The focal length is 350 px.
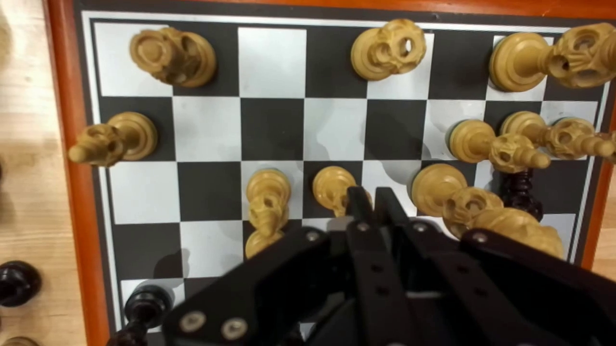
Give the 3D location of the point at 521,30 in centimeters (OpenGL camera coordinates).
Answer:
(13.4, 8.9, -22.1)

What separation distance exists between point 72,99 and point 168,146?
61 mm

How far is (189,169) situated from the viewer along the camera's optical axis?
0.221 m

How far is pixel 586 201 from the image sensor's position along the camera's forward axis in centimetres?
25.2

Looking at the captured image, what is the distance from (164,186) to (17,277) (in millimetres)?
121

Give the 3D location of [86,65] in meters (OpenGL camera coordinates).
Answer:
(-0.127, 0.062, -0.203)

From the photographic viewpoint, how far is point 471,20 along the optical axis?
21.8 centimetres

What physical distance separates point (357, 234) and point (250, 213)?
2.95 inches

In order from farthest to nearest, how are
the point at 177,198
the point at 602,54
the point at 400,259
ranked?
the point at 177,198 → the point at 602,54 → the point at 400,259

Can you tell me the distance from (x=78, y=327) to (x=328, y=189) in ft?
0.696

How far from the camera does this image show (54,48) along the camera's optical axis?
0.669ft

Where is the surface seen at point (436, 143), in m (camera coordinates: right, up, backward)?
(0.085, 0.020, -0.233)

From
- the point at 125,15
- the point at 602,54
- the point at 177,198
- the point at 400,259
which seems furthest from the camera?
the point at 177,198

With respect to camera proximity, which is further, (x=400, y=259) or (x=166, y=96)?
(x=166, y=96)

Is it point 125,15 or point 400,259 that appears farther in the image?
point 125,15

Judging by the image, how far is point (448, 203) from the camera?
191mm

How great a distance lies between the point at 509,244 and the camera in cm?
11.6

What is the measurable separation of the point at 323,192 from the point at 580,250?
0.658ft

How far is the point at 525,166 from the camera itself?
0.179 m

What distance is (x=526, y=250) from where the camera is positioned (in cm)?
11.2

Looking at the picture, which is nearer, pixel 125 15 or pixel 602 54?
pixel 602 54

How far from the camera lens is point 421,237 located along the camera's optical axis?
0.396 ft

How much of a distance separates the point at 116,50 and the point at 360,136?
153 millimetres
